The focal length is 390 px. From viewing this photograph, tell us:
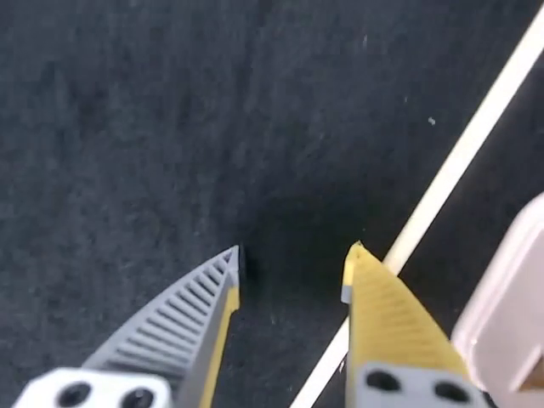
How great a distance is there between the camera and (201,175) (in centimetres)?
13.2

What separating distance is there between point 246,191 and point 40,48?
79 millimetres

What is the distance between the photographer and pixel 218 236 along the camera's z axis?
0.14 metres

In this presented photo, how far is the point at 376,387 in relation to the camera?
7.6 centimetres

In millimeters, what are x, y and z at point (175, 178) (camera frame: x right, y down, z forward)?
(-30, -7, 132)

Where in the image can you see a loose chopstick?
[459, 162]

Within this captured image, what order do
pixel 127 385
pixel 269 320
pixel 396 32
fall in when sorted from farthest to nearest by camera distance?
pixel 269 320 > pixel 396 32 > pixel 127 385

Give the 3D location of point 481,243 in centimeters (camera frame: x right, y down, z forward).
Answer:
(7.4, 1.5, 13.1)

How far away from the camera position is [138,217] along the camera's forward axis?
0.14 meters

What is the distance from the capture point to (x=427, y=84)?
0.401 ft

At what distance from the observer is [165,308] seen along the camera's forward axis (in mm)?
98

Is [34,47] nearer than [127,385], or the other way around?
[127,385]

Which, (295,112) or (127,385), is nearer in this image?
(127,385)

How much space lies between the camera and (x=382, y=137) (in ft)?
0.42

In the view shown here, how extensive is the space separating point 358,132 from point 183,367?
8.7 centimetres

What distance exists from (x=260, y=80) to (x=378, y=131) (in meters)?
0.04

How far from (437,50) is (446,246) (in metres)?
0.06

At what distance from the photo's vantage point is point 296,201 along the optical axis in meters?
0.13
